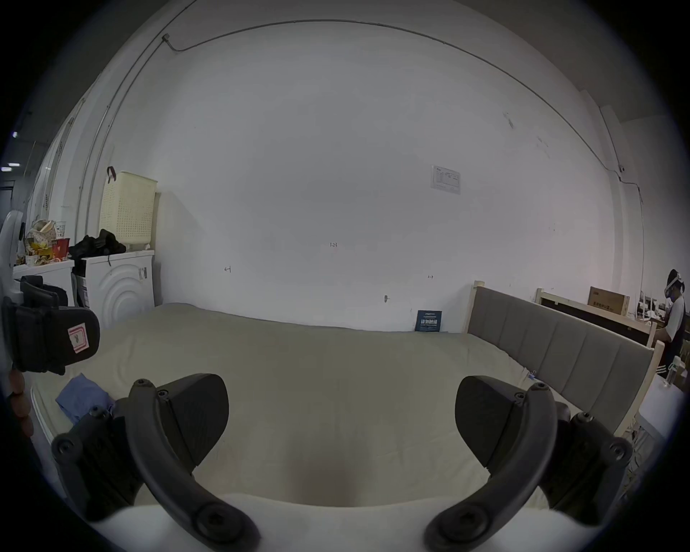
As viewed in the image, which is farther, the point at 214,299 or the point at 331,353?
the point at 214,299

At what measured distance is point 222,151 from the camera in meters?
1.03

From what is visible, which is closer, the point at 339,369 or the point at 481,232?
the point at 339,369

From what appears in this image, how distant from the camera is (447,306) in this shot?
1219 mm

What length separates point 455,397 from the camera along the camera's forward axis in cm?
53.8

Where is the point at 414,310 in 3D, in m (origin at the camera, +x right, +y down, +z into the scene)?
(0.431, 0.212, 1.213)

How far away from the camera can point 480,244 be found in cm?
117.8

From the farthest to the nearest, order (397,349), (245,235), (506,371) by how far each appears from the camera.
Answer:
(245,235) > (397,349) > (506,371)

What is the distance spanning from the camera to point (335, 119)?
1039mm

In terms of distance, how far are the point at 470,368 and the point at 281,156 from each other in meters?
1.49

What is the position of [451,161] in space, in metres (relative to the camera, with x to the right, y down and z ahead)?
(0.704, -0.763, 1.097)

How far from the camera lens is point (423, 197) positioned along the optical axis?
1127mm

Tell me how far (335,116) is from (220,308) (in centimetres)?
143.1

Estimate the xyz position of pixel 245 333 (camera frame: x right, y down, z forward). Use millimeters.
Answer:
(-484, 278, 895)

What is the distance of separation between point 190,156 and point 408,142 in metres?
1.51

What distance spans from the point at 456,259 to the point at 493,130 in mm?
1147

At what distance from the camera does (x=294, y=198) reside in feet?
3.61

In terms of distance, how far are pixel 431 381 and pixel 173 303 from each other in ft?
5.05

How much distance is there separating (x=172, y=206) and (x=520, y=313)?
219.6cm

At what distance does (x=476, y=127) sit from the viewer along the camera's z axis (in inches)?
41.43

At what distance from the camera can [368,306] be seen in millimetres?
1195

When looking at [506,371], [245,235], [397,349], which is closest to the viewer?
[506,371]

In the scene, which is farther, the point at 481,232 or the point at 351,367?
the point at 481,232
